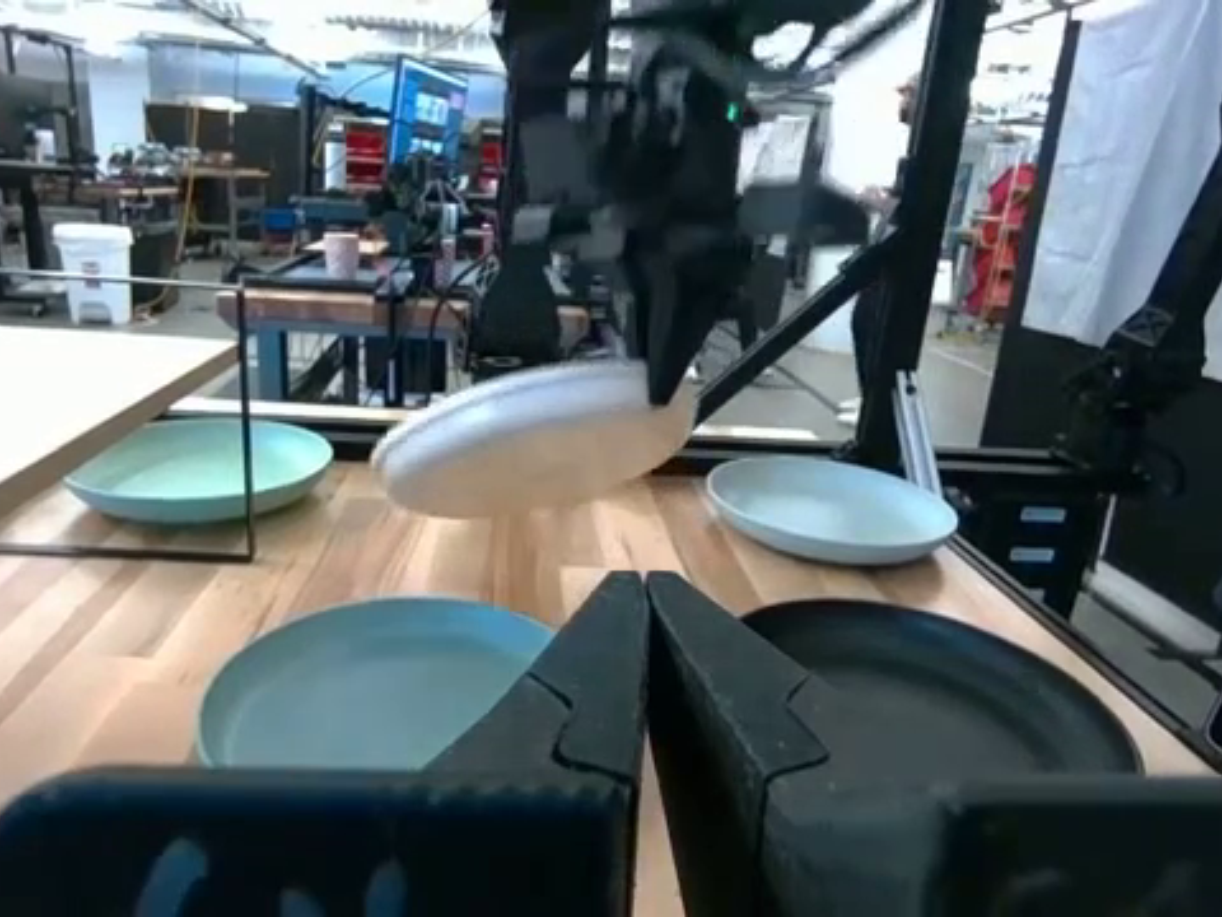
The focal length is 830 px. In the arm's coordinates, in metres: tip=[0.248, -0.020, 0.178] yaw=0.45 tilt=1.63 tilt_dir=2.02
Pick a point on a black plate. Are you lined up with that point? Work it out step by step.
Black plate: at (958, 711)
Going straight down, the gripper lands: below the image
Error right in the image ~ 0.201 m
Error up in the image ~ 0.277 m
Image right, in the arm's axes = (cos(yaw), sin(yaw)) = (cos(0.45), sin(0.45)) = (0.900, 0.435)
Image up, in the arm's axes = (-sin(yaw), cos(yaw)) = (-0.435, 0.900)
Move = error right * image right + error up * image up = 0.201 * (0.900, 0.435) + 0.277 * (-0.435, 0.900) = (0.060, 0.337) m
Target = tip + move = (0.248, -0.020) + (0.060, 0.337) = (0.308, 0.317) m
Length of the move = sqrt(0.060**2 + 0.337**2) = 0.342 m
Lined up (within 0.02 m)? 0.342 >= 0.02, so no
